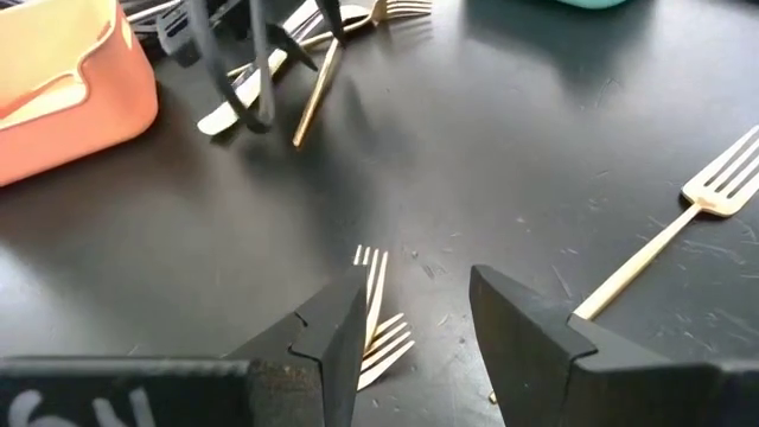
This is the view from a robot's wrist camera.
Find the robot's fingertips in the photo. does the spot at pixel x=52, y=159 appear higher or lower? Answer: Higher
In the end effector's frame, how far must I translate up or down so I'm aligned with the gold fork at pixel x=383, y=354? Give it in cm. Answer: 7.6 down
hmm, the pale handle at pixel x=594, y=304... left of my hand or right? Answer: right
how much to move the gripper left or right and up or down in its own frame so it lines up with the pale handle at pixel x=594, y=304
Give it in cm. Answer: 9.4 to the right and 5.3 down
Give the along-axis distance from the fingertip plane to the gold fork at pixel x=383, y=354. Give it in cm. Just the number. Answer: 5.9
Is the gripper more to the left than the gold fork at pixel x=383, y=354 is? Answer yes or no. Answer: No
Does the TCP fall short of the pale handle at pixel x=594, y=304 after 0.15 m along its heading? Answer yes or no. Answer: No
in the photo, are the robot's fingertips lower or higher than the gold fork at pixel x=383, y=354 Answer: Higher
